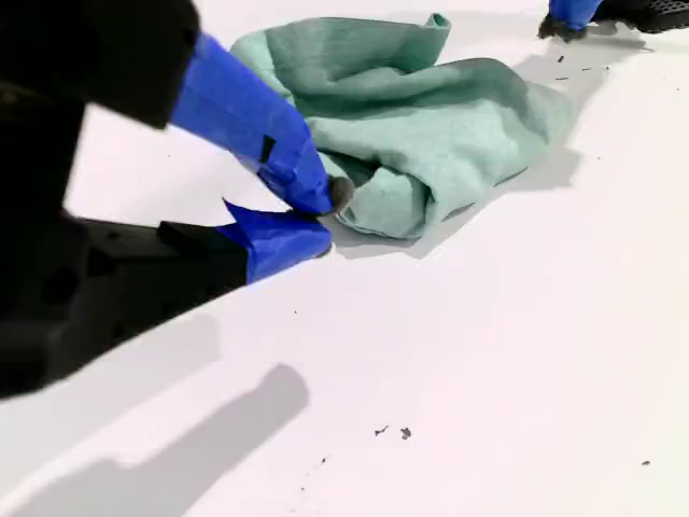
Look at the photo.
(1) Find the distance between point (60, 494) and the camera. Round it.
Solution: I'd estimate 0.10 m.
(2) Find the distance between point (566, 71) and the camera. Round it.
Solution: I'd estimate 0.22 m.
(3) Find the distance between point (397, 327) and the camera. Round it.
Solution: I'd estimate 0.12 m.
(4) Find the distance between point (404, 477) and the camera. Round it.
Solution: I'd estimate 0.10 m.
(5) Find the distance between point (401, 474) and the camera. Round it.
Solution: I'd estimate 0.10 m.
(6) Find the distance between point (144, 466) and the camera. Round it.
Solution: I'd estimate 0.10 m.
